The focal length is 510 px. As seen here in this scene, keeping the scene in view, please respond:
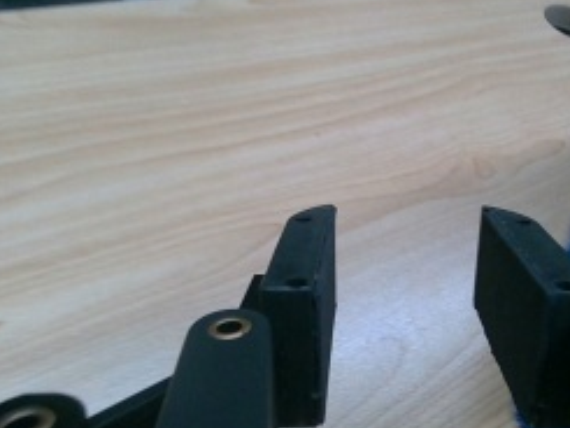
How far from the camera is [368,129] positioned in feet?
0.809

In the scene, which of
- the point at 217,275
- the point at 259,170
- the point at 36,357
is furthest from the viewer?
the point at 259,170

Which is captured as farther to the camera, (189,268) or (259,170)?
(259,170)

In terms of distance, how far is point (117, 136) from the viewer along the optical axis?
230mm

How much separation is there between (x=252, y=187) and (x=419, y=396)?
0.352ft

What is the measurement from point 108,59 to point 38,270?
0.402ft

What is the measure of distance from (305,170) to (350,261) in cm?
5.0

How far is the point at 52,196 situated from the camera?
0.679 ft

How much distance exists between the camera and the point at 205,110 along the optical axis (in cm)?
24.5

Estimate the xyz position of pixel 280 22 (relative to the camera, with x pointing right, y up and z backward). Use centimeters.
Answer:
(-0.2, 11.2, -30.0)

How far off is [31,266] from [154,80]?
11.0 centimetres

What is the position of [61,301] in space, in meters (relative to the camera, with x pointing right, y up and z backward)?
(-0.073, -0.029, -0.179)

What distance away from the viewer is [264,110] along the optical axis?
24.8 centimetres

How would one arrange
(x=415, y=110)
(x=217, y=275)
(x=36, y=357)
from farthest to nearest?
1. (x=415, y=110)
2. (x=217, y=275)
3. (x=36, y=357)

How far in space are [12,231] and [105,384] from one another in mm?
71

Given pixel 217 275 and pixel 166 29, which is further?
pixel 166 29

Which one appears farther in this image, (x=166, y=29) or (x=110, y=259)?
(x=166, y=29)

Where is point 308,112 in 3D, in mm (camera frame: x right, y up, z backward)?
(12, 50, -250)

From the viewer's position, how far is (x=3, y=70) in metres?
0.250

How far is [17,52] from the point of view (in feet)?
0.852

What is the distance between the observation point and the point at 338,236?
8.02 inches

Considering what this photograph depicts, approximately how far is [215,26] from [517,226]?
0.240 meters

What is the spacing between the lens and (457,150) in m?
0.242
